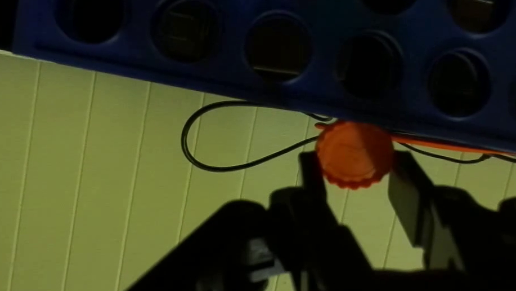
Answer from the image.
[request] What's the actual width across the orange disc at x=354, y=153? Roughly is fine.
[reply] 3 centimeters.
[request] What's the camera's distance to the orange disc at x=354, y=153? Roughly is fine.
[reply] 15 centimeters.
